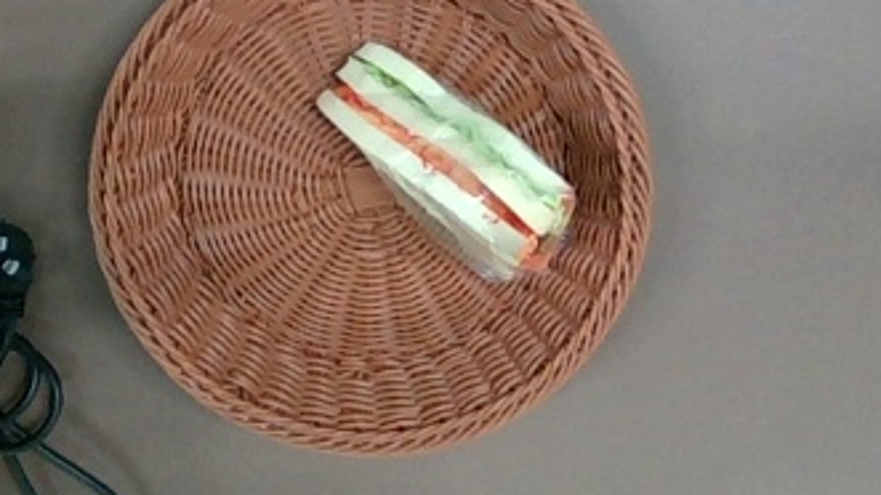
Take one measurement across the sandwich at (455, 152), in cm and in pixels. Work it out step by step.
Real span ≈ 5.8 cm
Edges: (408, 203), (488, 118)
Span in pixels = √((488 − 408)² + (203 − 118)²) = 117 px
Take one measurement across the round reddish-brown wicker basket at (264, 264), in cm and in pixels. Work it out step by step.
Real span ≈ 29.1 cm
Edges: (91, 187), (650, 187)
Span in pixels = 650 − 91 = 559 px
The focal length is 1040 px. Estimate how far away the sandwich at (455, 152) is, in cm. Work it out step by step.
Depth = focal length × real span / span in pixels = 1040 × 5.8 / 117 = 51.6 cm
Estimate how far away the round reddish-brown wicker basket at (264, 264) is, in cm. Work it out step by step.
Depth = focal length × real span / span in pixels = 1040 × 29.1 / 559 = 54.1 cm
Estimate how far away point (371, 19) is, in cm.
55.6
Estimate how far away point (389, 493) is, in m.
0.641
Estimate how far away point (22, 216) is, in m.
0.597
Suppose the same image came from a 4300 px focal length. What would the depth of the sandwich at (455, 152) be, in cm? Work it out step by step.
Depth = focal length × real span / span in pixels = 4300 × 5.8 / 117 = 213.2 cm
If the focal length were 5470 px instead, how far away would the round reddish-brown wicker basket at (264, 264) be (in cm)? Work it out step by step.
Depth = focal length × real span / span in pixels = 5470 × 29.1 / 559 = 284.8 cm
